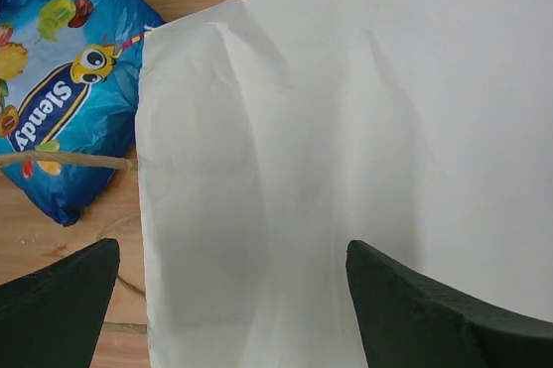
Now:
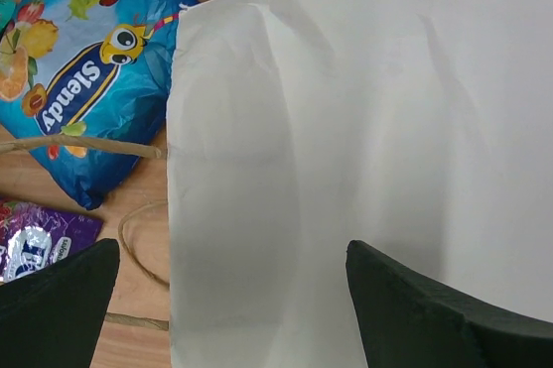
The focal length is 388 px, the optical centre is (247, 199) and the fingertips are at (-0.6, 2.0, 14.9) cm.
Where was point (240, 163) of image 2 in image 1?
[207, 172]
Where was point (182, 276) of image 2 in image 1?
[157, 280]
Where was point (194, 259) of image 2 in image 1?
[168, 264]
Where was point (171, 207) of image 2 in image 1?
[143, 216]
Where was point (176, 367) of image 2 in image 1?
out of view
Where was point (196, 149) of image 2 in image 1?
[165, 160]
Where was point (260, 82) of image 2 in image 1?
[222, 95]
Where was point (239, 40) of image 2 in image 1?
[201, 57]
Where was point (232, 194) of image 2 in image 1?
[202, 201]
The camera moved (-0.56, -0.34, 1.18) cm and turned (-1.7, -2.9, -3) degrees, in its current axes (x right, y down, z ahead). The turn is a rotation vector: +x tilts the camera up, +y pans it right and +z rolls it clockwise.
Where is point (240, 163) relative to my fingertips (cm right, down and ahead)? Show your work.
In image 1: (207, 172)
Lens distortion: small
Corrected for the turn = (207, 172) rotated by (1.7, 2.9, 3) degrees = (228, 159)
Parallax in x = 228 - 240 = -12 px
Pixels from centre = 228 - 247 = -19 px
Depth = (focal length * move right - pixels from centre * move ahead) / parallax = (388 * (-0.56) - (-19) * 1.18) / (-12) = (-217.28 - (-22.42)) / (-12) = -194.86 / (-12) = 16.2 cm
Right of the camera = (x - centre x) * depth / focal length = (240 - 247) * 16.2 / 388 = -0.3 cm
Down from the camera = (y - centre y) * depth / focal length = (163 - 199) * 16.2 / 388 = -1.5 cm
From the fingertips = (right, down, depth) - fingertips = (-0.3, -1.5, 16.2) - (-0.6, 2.0, 14.9) = (0.3, -3.5, 1.3) cm
If I closed now, would that point be between the fingertips? no
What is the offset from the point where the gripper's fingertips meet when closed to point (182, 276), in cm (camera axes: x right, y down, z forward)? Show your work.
In image 1: (157, 280)
Lens distortion: small
Corrected for the turn = (157, 280) rotated by (1.7, 2.9, 3) degrees = (174, 263)
Parallax in y = 263 - 276 = -13 px
Pixels from centre = 263 - 199 = 64 px
Depth = (focal length * move down - pixels from centre * move ahead) / parallax = (388 * (-0.34) - 64 * 1.18) / (-13) = (-131.92 - 75.52) / (-13) = -207.44 / (-13) = 16.0 cm
Right of the camera = (x - centre x) * depth / focal length = (182 - 247) * 16.0 / 388 = -2.7 cm
Down from the camera = (y - centre y) * depth / focal length = (276 - 199) * 16.0 / 388 = 3.2 cm
From the fingertips = (right, down, depth) - fingertips = (-2.7, 3.2, 16.0) - (-0.6, 2.0, 14.9) = (-2.1, 1.2, 1.1) cm
If I closed now, would that point be between the fingertips? maybe
